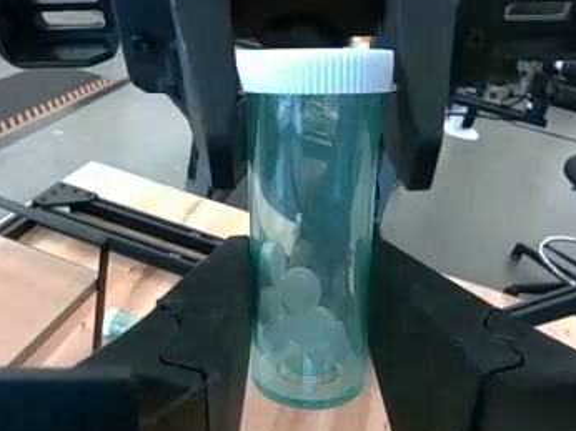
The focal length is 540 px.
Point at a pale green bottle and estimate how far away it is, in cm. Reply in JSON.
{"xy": [310, 227], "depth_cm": 9.5}
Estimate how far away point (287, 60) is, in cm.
9.1
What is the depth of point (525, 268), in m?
2.375
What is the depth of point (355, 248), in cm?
9.7
